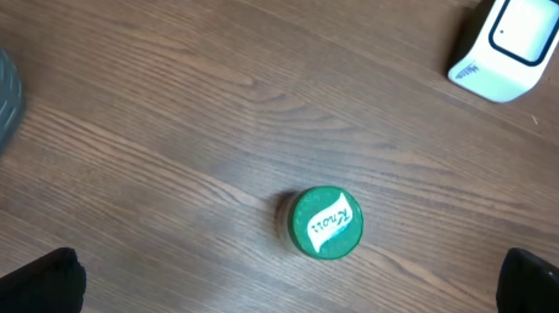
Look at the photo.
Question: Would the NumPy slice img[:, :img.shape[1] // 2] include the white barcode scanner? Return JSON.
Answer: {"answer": "no"}

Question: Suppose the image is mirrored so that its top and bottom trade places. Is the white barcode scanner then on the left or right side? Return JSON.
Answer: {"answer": "right"}

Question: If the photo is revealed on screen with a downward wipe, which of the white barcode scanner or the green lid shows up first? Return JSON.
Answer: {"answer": "the white barcode scanner"}

